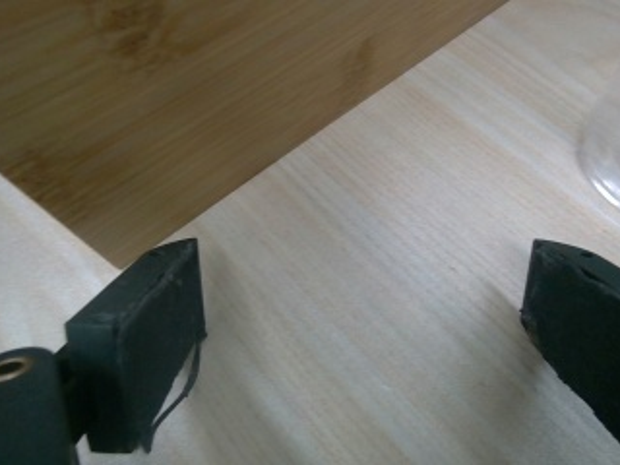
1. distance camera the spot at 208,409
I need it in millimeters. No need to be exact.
The depth is 94 millimetres.
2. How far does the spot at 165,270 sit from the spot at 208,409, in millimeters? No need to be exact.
It's about 38 millimetres.
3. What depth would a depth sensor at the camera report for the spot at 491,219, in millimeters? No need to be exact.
It's 113 millimetres away.
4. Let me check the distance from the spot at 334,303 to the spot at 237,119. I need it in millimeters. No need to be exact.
Looks like 50 millimetres.
